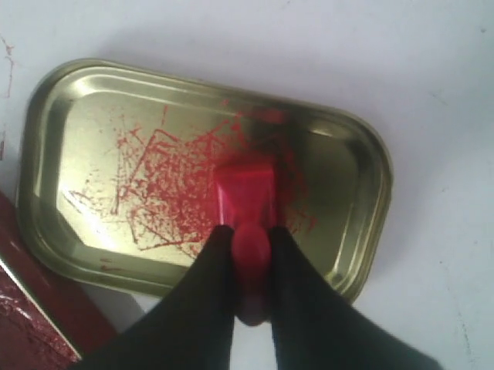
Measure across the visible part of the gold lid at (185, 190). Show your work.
True size ≈ 14.2 cm
Edges: (22, 157), (381, 231)
Size in pixels = √((381 − 22)² + (231 − 157)²) = 367 px
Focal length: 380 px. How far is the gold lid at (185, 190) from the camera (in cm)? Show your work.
Depth = focal length × true size ÷ size in pixels = 380 × 14.2 ÷ 367 = 14.7 cm
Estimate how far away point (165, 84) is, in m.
0.14
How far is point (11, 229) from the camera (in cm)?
15.0
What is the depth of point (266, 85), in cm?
14.3
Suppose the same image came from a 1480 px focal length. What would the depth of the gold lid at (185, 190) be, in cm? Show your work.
Depth = focal length × true size ÷ size in pixels = 1480 × 14.2 ÷ 367 = 57.3 cm
